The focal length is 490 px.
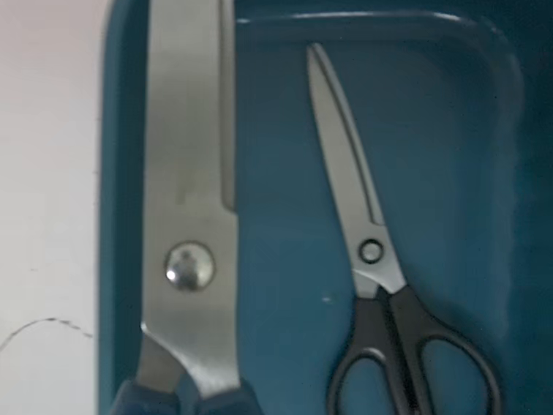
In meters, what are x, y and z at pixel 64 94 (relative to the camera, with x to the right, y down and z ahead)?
(-0.093, -0.046, 0.206)

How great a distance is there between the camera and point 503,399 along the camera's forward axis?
208 mm

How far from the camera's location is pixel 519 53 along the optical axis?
0.697 ft

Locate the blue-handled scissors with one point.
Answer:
(190, 266)

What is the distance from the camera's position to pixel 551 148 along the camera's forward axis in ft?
0.670

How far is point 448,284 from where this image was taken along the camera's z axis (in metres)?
0.214

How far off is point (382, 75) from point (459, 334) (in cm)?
10.0

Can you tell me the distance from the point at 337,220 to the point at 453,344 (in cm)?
6.4

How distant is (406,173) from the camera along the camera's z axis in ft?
0.700

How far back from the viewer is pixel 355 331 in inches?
8.08

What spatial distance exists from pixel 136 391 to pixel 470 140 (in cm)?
17.7

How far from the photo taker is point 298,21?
0.685 feet

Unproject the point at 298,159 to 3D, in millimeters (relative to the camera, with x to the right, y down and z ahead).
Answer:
(6, -17, 210)

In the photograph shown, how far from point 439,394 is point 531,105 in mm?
109

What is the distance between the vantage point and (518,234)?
0.699ft
